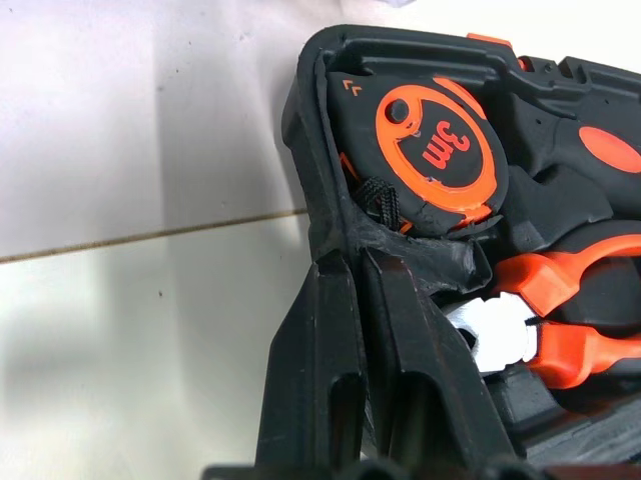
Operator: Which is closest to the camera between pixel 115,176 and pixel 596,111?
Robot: Pixel 115,176
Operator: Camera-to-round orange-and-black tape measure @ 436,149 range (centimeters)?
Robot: 11.6 cm
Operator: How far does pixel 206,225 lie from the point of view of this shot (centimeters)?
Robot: 12.1 cm
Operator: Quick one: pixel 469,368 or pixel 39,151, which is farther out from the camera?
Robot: Pixel 39,151
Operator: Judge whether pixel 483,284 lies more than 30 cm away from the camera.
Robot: No
